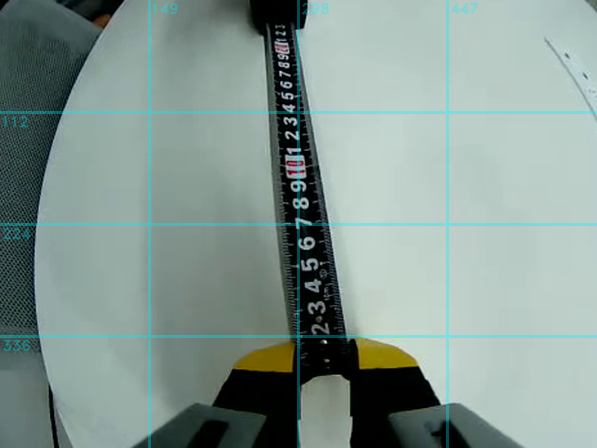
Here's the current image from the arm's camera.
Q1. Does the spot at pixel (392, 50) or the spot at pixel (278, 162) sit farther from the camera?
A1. spot at pixel (392, 50)

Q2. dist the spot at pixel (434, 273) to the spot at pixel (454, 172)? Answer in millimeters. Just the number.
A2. 61

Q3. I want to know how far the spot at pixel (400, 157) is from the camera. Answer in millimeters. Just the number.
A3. 144

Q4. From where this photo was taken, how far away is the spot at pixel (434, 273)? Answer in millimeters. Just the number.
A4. 127

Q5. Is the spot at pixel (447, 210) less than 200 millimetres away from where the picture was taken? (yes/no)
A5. yes

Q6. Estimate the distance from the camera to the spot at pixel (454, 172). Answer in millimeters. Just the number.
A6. 138

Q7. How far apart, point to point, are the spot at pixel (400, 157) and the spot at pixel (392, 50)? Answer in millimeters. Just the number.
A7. 95

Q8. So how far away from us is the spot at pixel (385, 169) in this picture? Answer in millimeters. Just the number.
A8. 143

